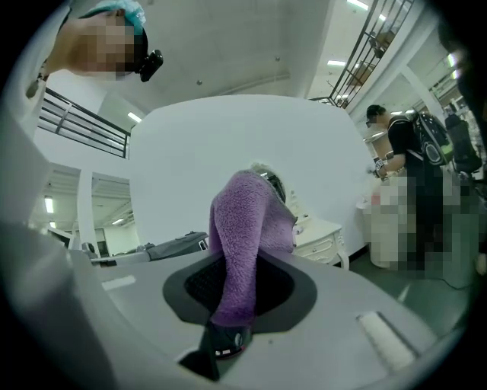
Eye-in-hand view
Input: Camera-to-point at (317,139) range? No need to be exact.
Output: ~1.2 meters
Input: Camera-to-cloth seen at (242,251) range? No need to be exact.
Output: ~0.1 meters
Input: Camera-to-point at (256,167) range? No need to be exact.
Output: ~1.3 meters
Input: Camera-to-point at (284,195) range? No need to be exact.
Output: ~1.3 meters
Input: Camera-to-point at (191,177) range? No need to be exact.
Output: ~1.5 meters
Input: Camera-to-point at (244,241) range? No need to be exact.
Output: ~0.1 meters
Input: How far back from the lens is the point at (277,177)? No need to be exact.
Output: ~1.3 meters
